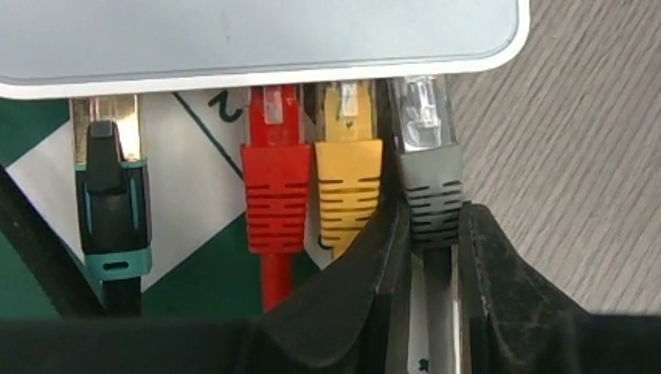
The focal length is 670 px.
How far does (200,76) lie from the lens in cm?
12.2

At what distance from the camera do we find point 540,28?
0.151 m

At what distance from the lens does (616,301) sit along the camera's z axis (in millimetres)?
159

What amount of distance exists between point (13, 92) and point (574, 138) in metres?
0.115

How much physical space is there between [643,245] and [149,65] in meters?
0.119

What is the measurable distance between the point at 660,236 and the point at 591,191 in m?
0.022

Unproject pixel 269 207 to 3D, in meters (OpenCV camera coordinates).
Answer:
(-0.011, 0.004, 0.137)

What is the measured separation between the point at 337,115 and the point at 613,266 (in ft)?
0.261

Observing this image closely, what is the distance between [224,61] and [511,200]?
7.4 cm

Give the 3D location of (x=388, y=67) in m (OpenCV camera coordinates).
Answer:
(0.011, -0.022, 0.125)

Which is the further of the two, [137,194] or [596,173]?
[596,173]

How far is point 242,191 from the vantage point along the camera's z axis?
150mm

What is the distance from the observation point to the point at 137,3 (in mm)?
119

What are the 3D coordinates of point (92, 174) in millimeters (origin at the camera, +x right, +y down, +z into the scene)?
(-42, -3, 129)

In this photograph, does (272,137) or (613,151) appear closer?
(272,137)

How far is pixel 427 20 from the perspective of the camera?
124 millimetres

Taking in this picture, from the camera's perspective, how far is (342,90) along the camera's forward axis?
0.430 feet

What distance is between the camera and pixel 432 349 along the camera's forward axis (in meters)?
0.149

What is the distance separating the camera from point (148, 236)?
0.446ft

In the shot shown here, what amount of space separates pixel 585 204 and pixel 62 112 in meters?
0.118
